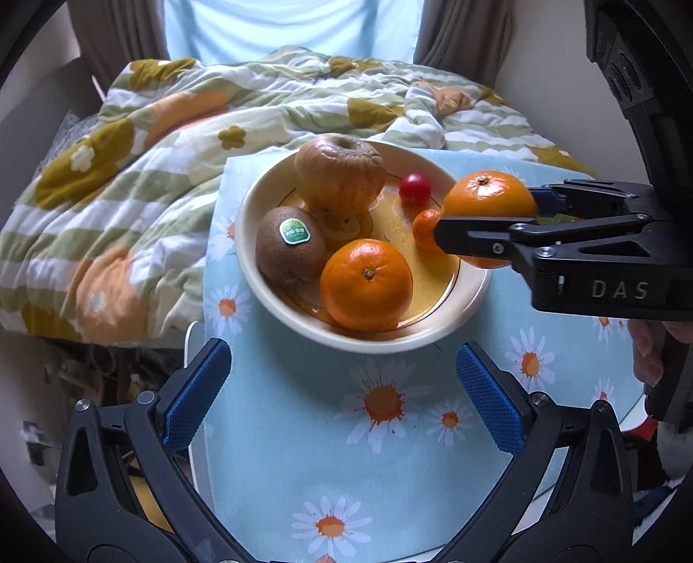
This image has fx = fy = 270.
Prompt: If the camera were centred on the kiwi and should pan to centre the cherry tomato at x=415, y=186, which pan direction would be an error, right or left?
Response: left

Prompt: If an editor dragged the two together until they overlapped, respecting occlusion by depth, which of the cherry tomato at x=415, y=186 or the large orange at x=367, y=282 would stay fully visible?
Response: the large orange

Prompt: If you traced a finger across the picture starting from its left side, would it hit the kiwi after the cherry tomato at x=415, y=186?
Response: no

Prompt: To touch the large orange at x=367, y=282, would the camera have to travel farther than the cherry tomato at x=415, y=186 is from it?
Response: no

